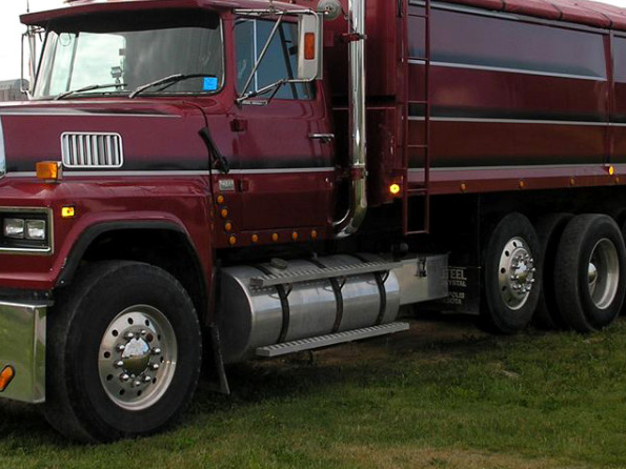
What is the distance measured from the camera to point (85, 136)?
6.92 m

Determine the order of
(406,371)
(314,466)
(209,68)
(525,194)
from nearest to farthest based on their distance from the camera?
(314,466) → (209,68) → (406,371) → (525,194)

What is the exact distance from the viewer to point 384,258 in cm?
967

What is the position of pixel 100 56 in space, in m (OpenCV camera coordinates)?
(-1.45, -1.22, 8.07)

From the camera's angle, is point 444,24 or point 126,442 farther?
point 444,24

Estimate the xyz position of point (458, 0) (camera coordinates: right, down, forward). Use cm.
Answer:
(119, -191, 963)

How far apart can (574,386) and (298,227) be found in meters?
2.36

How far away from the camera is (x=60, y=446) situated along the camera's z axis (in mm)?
6856

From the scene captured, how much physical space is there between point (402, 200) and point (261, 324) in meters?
1.81

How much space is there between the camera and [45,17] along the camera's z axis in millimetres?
8307

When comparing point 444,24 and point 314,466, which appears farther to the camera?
point 444,24

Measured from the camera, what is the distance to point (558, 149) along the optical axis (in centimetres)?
1114

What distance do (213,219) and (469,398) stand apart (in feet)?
7.35

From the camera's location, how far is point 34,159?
673cm

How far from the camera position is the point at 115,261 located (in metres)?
7.06

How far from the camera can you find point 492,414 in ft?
25.6

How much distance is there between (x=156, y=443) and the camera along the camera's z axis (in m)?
6.92

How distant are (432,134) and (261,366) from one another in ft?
7.65

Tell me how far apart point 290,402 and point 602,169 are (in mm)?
5081

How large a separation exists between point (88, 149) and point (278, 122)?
173 centimetres

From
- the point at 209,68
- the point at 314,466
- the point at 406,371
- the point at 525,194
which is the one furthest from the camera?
the point at 525,194

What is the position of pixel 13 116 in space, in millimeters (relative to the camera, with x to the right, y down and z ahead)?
(-1697, -670, 6690)
